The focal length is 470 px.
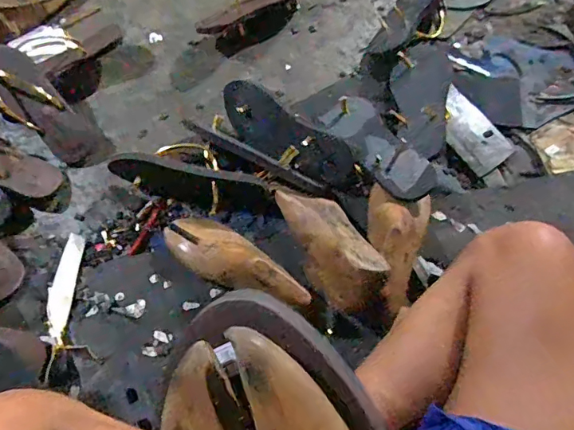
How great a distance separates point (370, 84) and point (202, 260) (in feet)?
1.288

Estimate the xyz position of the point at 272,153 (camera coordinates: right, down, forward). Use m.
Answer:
(-0.022, -0.092, 0.702)

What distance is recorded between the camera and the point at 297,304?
0.573 metres

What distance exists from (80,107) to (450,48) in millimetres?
628

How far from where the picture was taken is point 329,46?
86.1cm

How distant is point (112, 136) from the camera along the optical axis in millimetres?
767

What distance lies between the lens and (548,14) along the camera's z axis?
88.1cm

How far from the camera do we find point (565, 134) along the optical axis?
75.0 cm

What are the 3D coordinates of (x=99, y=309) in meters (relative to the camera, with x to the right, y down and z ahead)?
(-0.249, 0.125, 0.618)

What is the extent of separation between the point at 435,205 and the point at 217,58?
45.3 centimetres

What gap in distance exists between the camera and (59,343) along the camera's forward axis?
0.596 metres

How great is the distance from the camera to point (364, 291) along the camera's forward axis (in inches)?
21.07

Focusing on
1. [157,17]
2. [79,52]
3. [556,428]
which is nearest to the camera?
[556,428]

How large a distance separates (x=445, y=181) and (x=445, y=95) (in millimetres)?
141

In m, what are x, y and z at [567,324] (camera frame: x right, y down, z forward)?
(0.275, 0.108, 0.476)

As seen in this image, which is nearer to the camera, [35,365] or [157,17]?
[35,365]

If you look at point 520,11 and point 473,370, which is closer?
point 473,370

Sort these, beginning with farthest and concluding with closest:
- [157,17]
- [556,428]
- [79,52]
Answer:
[157,17] → [79,52] → [556,428]

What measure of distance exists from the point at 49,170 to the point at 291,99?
15.96 inches

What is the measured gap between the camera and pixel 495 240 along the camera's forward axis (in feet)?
1.615

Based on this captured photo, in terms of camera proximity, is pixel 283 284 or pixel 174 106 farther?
pixel 174 106

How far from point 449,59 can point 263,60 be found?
31.7 centimetres

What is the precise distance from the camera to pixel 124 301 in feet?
2.051
